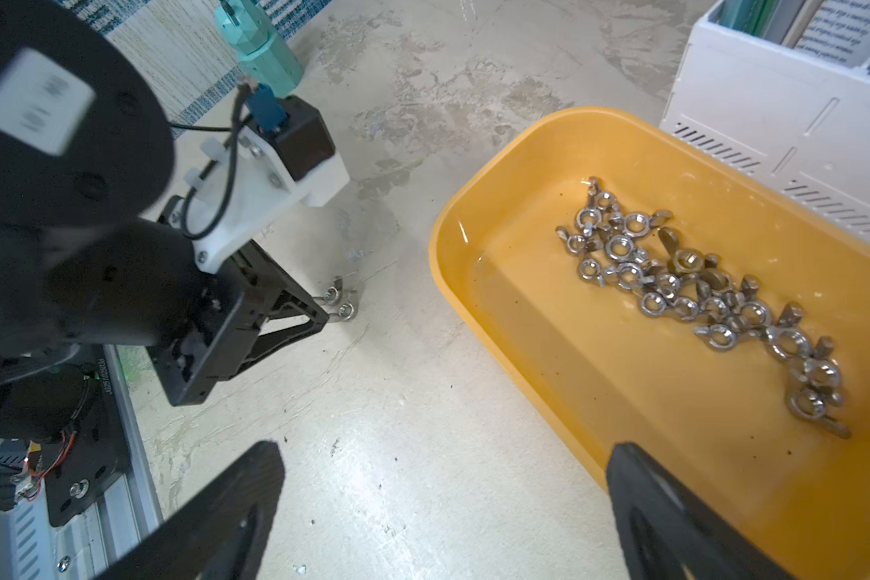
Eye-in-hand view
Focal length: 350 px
- side shift to align with the white file holder near (792, 137): right by 21 centimeters
- approach-axis distance from the fingertips to the white file holder near (792, 137): 16 centimeters
- hand-cam up/down offset from the tool axis to the white file holder near (792, 137): up by 6 centimeters
